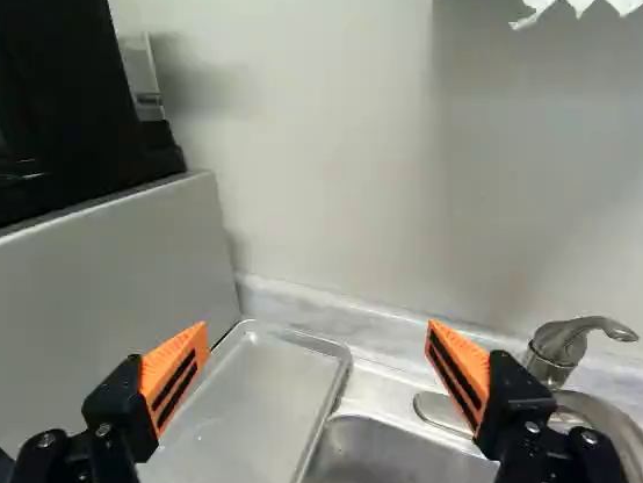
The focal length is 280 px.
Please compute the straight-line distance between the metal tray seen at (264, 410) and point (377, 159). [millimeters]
408

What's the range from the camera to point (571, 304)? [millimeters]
387

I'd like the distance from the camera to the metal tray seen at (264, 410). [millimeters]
401

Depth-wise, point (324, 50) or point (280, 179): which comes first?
point (324, 50)

